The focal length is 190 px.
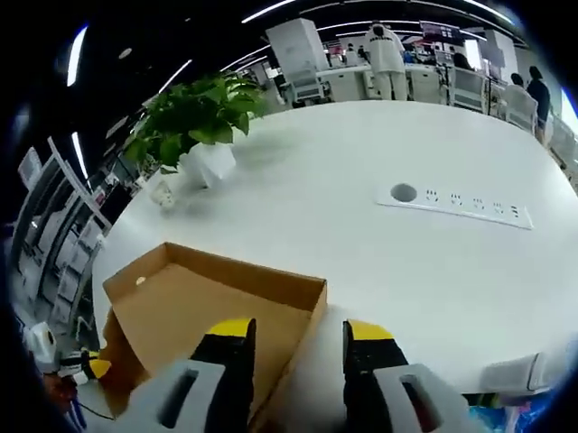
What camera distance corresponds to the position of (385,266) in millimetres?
196

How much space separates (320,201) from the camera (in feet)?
0.974

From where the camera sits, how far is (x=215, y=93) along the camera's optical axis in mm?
290

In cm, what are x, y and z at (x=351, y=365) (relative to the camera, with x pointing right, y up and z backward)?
(2.3, -5.7, -6.5)

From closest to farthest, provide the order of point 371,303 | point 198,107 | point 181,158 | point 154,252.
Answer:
point 371,303 < point 154,252 < point 198,107 < point 181,158

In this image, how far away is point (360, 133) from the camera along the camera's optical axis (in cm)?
41.7

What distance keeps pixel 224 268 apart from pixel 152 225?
48.7cm

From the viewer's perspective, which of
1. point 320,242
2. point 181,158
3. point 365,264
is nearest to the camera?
point 365,264

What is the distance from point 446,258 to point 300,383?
209mm

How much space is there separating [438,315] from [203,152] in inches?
20.90

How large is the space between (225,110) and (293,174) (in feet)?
0.748

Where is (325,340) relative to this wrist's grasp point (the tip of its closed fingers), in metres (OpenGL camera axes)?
(0.015, -0.052, -0.040)

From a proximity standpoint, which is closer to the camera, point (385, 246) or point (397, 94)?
point (385, 246)

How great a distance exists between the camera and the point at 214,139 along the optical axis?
34.4 cm

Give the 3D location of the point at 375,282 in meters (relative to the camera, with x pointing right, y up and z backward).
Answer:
(0.082, -0.054, -0.189)

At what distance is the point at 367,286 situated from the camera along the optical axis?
190 mm

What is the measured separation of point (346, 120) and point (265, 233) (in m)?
0.449

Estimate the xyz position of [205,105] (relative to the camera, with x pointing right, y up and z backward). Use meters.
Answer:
(-0.207, 0.283, -0.315)

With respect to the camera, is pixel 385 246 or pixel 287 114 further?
pixel 287 114

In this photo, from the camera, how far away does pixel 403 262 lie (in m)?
0.191

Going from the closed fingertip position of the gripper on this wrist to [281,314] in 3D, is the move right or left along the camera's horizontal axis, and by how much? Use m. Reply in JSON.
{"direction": "left", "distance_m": 0.030}

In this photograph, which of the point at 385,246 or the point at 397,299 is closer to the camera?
the point at 397,299

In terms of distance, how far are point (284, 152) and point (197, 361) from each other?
1.581 feet

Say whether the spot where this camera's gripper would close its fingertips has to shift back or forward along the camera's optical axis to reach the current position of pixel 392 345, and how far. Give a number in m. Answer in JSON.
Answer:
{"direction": "back", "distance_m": 0.056}

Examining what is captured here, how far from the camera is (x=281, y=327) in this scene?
172 mm

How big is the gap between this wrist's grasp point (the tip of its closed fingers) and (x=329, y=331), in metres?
0.065

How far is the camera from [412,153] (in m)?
0.308
